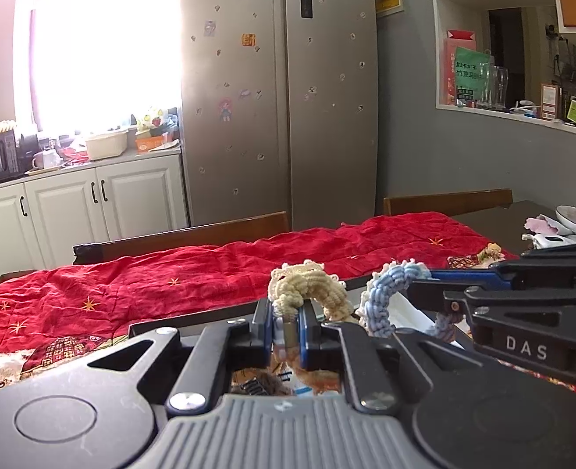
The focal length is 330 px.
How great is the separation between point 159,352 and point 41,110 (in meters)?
2.293

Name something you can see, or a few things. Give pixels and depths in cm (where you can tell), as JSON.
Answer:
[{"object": "fridge", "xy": [279, 80], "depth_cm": 125.0}, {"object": "red quilted cloth", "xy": [156, 283], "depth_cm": 44.5}, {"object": "cream crocheted ring", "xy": [310, 289]}]

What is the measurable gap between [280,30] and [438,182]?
0.923 meters

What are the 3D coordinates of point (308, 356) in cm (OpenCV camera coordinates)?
(0.6, 3.8, 9.6)

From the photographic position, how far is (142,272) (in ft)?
1.560

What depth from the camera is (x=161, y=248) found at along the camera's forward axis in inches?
24.33

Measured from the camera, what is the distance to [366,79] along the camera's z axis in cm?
137.7

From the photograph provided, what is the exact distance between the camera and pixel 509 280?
0.493ft

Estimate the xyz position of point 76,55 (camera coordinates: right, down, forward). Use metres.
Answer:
(-1.340, -1.123, 1.507)

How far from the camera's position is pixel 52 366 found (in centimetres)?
28.1

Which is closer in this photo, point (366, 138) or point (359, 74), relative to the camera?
point (359, 74)

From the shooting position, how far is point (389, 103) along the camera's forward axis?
4.773 ft

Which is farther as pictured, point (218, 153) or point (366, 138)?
point (366, 138)

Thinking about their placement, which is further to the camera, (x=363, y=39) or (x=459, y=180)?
(x=363, y=39)

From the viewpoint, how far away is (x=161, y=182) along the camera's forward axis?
5.173 ft

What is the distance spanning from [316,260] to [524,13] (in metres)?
2.226

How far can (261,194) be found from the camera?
1406 millimetres

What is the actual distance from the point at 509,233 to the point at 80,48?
2.330 meters
